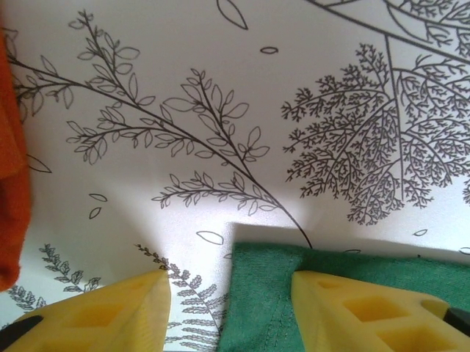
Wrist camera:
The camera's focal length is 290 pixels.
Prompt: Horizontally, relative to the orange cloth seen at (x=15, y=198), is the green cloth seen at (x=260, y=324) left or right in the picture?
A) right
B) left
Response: A)

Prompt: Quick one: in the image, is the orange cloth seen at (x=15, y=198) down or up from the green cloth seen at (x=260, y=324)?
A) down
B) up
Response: B)

